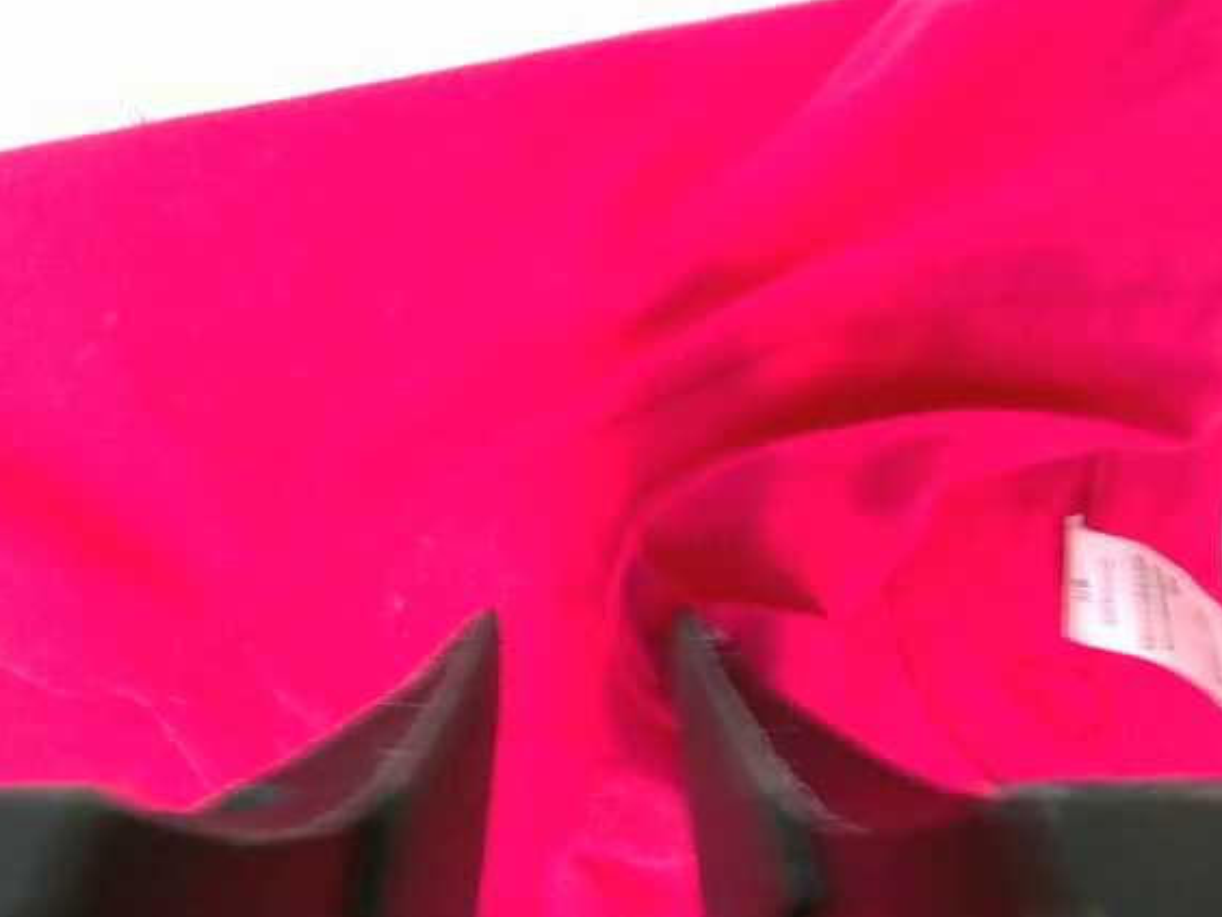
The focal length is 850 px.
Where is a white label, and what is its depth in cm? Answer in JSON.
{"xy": [1145, 614], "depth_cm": 15.0}
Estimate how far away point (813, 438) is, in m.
0.146
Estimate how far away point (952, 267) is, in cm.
13.1
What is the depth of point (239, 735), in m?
0.186
